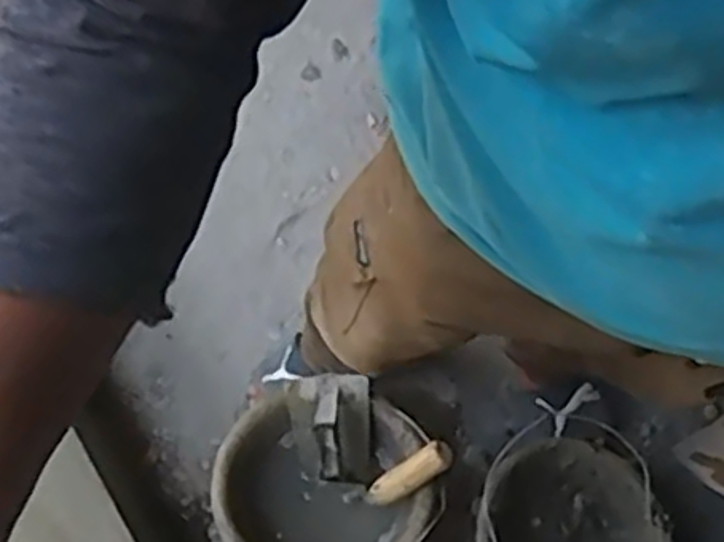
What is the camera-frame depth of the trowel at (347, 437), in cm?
115.6
